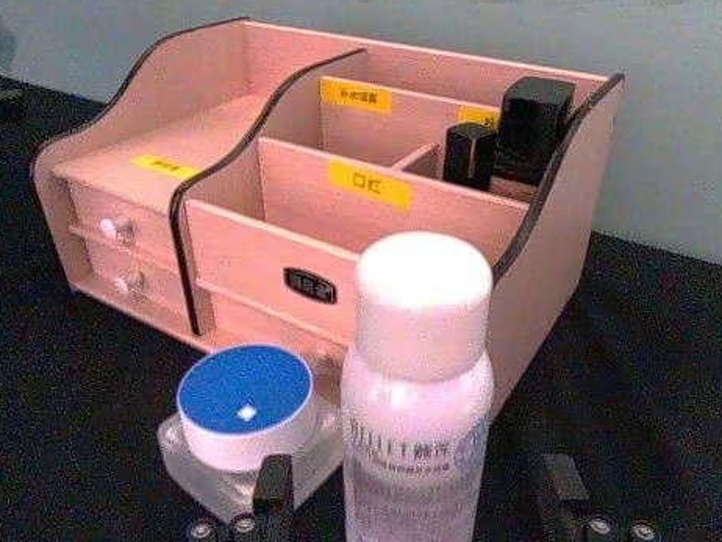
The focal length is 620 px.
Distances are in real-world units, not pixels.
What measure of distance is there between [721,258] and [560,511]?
375 mm

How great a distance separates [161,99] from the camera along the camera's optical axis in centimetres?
41.5

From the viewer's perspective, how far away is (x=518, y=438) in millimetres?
295

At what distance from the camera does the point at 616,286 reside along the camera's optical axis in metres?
0.401

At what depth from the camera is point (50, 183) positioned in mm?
366

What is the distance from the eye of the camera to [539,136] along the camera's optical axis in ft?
0.895

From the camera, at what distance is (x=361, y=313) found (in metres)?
0.158

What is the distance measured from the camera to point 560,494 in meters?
0.142

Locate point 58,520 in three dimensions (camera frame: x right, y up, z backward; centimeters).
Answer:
(-12.8, -10.6, -26.3)

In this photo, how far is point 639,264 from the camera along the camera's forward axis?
1.389 ft

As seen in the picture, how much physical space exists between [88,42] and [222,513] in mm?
628

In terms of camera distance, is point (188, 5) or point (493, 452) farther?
point (188, 5)

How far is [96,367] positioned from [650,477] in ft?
0.949

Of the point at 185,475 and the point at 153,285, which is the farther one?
the point at 153,285

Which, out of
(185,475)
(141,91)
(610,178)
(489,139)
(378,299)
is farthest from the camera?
(610,178)

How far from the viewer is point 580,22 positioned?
41.8 centimetres

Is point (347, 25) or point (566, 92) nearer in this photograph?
point (566, 92)

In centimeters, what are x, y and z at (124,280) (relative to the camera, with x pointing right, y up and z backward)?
(-13.9, -0.6, -36.7)

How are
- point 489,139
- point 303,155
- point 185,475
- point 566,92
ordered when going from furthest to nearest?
point 303,155, point 489,139, point 566,92, point 185,475

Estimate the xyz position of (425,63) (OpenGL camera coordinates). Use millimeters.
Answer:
(41, 131, -388)

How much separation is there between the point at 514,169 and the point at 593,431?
0.439 feet

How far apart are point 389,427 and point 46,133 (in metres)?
0.616

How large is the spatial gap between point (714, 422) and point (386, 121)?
0.239m
